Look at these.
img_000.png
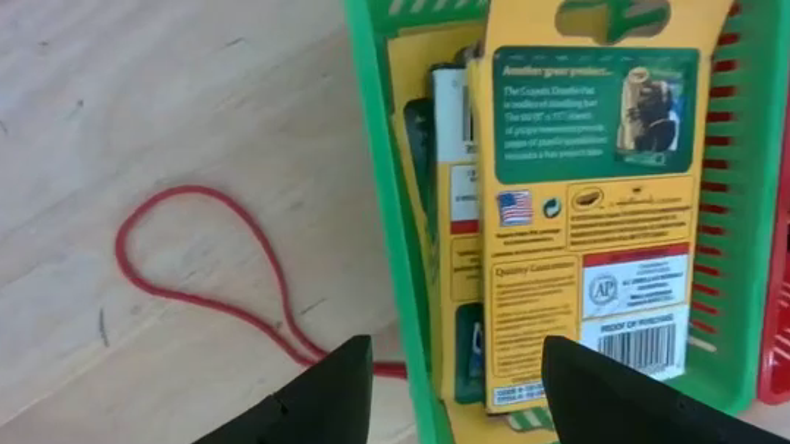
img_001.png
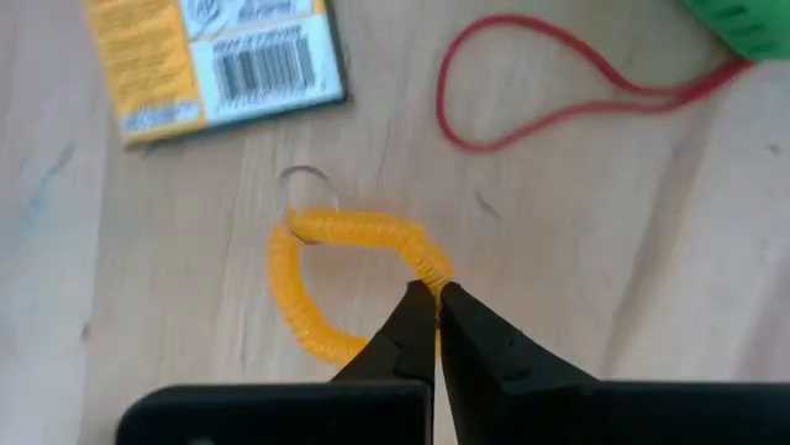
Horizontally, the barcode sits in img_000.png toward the right.
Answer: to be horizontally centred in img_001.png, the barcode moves right.
